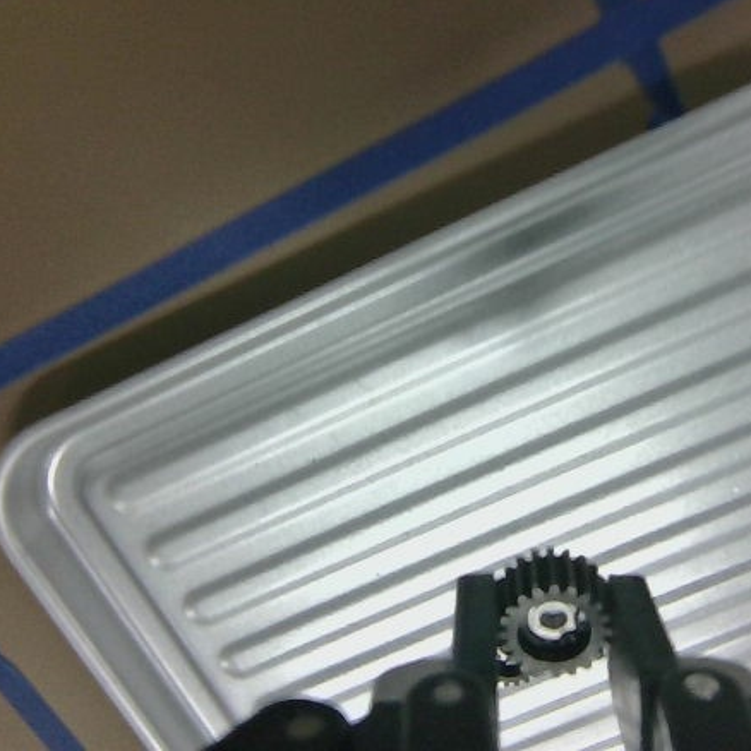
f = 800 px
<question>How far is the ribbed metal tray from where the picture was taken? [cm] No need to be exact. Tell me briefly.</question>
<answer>Close to 21 centimetres.</answer>
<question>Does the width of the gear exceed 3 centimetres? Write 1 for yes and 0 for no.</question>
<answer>0</answer>
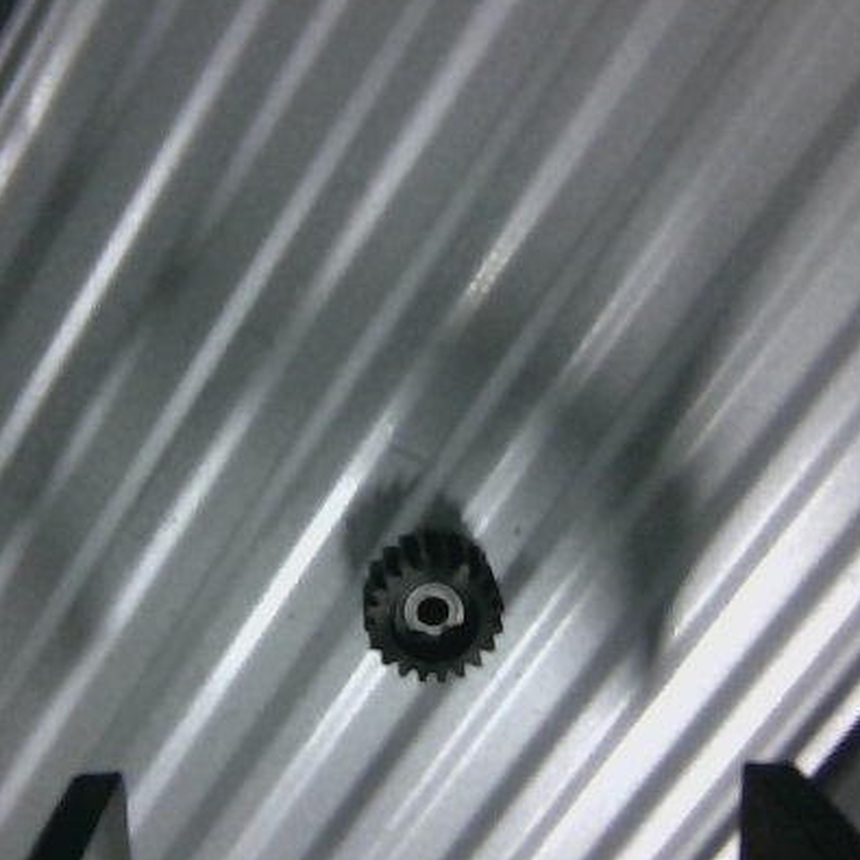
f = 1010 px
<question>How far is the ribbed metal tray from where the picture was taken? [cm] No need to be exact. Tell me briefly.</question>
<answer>Close to 15 centimetres.</answer>
